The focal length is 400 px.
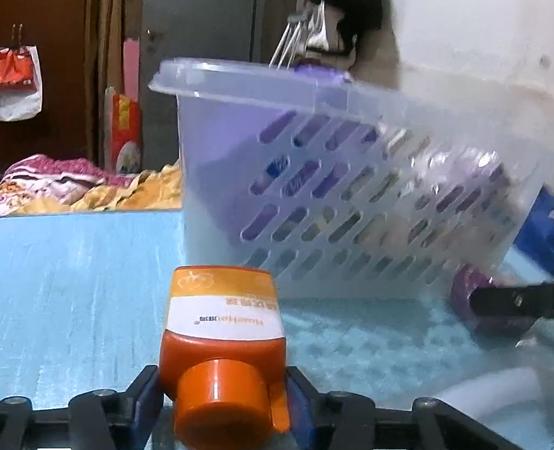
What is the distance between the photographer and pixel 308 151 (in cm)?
20.2

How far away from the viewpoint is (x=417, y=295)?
27.3 cm

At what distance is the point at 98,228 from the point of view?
0.960ft

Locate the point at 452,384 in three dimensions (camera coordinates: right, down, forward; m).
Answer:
(0.101, 0.084, 0.196)

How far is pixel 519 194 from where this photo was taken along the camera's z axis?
0.816ft

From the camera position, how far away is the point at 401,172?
0.720ft

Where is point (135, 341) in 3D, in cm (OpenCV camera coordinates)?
(-7.1, 5.8, 18.7)

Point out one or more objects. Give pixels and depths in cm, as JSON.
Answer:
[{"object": "purple packet", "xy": [468, 290], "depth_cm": 25.8}, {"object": "basket", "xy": [355, 182], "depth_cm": 21.8}, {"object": "orange bottle", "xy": [221, 333], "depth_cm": 13.4}, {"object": "blue table", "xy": [33, 290], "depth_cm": 20.7}]

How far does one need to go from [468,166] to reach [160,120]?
101.41 inches

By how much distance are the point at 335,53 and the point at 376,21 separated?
8.33 inches

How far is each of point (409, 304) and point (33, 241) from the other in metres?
0.277

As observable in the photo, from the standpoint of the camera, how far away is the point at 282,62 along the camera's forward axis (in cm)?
187.0

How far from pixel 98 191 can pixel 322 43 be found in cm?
98.4

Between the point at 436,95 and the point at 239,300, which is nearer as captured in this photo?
the point at 239,300

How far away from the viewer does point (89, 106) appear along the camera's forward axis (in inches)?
83.40

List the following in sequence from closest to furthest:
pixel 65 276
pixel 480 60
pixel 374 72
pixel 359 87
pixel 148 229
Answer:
1. pixel 359 87
2. pixel 65 276
3. pixel 148 229
4. pixel 480 60
5. pixel 374 72

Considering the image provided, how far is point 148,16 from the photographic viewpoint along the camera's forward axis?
2248mm

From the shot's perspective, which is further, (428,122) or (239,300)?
(428,122)
